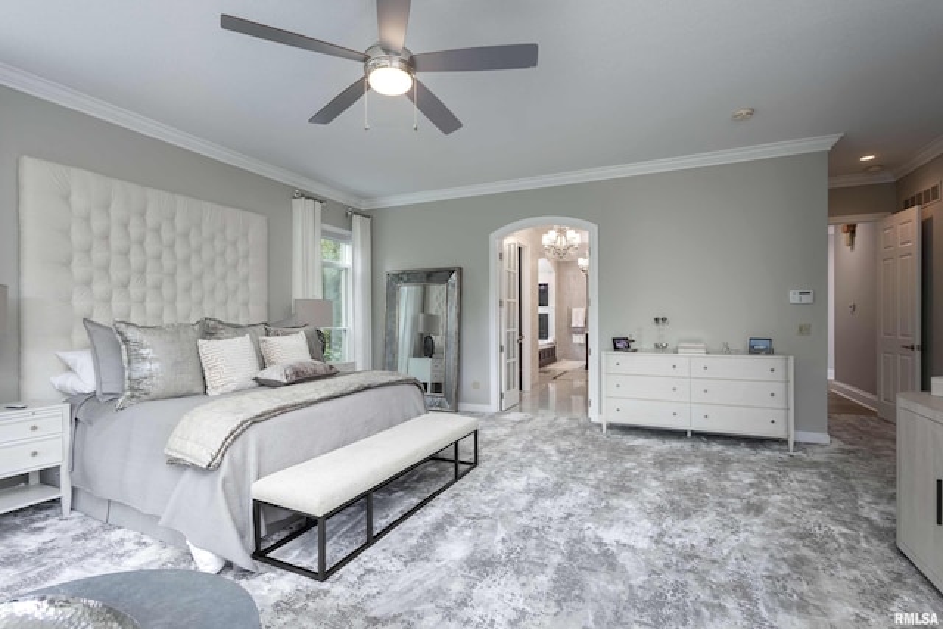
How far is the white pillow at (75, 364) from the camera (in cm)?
289.3
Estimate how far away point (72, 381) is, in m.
2.898
